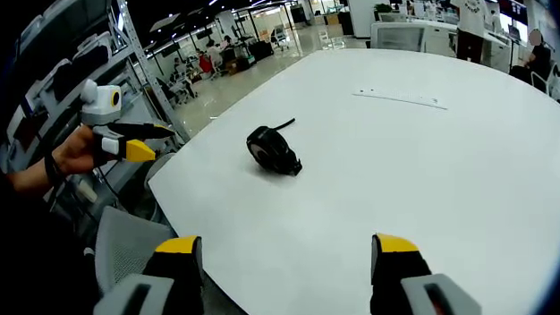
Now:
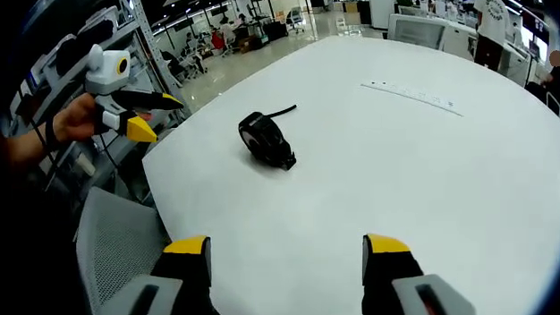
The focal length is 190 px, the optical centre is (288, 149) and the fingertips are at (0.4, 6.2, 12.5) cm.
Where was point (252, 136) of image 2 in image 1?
[261, 147]
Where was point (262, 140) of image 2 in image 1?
[270, 150]
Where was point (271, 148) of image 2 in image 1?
[279, 157]
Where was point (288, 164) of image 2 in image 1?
[296, 170]
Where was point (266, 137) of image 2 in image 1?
[273, 147]
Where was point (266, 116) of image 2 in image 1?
[271, 129]
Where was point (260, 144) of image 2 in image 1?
[269, 154]
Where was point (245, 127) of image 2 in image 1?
[253, 140]
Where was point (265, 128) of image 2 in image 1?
[272, 139]
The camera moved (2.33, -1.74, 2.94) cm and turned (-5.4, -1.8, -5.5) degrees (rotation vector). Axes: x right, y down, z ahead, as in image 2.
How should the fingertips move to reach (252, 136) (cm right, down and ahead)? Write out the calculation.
Match in image 1: (261, 147)
Lens distortion: small
Corrected for the turn = (261, 147) rotated by (5.4, 1.8, 5.5) degrees = (268, 127)
Parallax in x = 268 - 252 = 16 px
Pixels from centre = 268 - 288 = -20 px
Depth = (focal length × move right - pixels from centre × move ahead) / parallax = (190 × 2.33 - (-20) × 2.94) / 16 = (442.7 - (-58.8)) / 16 = 501.5 / 16 = 31.3 cm
Right of the camera = (x - centre x) × depth / focal length = (252 - 288) × 31.3 / 190 = -5.9 cm
Down from the camera = (y - centre y) × depth / focal length = (136 - 149) × 31.3 / 190 = -2.1 cm
From the fingertips = (right, down, depth) - fingertips = (-5.9, -2.1, 31.3) - (0.4, 6.2, 12.5) = (-6.3, -8.3, 18.8) cm
Would closing now pinch that exact spot? no
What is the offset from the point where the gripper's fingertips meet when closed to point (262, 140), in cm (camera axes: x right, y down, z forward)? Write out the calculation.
Match in image 1: (270, 150)
Lens distortion: small
Corrected for the turn = (270, 150) rotated by (5.4, 1.8, 5.5) degrees = (277, 131)
Parallax in x = 277 - 262 = 15 px
Pixels from centre = 277 - 288 = -11 px
Depth = (focal length × move right - pixels from centre × move ahead) / parallax = (190 × 2.33 - (-11) × 2.94) / 15 = (442.7 - (-32.34)) / 15 = 475.04 / 15 = 31.7 cm
Right of the camera = (x - centre x) × depth / focal length = (262 - 288) × 31.7 / 190 = -4.3 cm
Down from the camera = (y - centre y) × depth / focal length = (140 - 149) × 31.7 / 190 = -1.5 cm
From the fingertips = (right, down, depth) - fingertips = (-4.3, -1.5, 31.7) - (0.4, 6.2, 12.5) = (-4.7, -7.7, 19.2) cm
Would closing now pinch that exact spot? no
